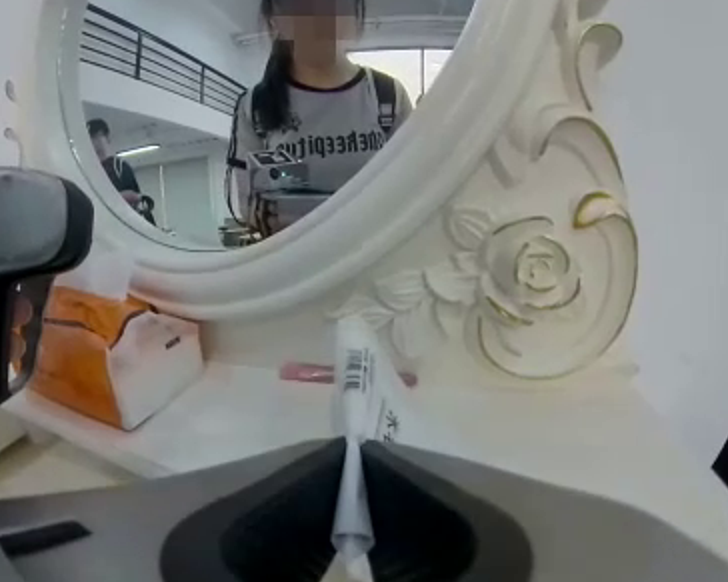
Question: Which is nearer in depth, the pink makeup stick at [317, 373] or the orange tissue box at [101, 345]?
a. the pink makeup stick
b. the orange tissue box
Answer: b. the orange tissue box

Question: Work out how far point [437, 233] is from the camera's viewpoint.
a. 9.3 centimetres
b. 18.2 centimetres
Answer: b. 18.2 centimetres

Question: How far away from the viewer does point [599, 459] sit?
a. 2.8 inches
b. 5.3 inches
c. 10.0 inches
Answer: b. 5.3 inches

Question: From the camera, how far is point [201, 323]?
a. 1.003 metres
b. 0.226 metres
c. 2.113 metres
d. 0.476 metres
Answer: b. 0.226 metres

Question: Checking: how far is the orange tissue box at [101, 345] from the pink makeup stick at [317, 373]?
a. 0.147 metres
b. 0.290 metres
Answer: a. 0.147 metres

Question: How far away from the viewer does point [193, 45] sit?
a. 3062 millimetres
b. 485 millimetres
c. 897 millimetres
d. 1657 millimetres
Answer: a. 3062 millimetres

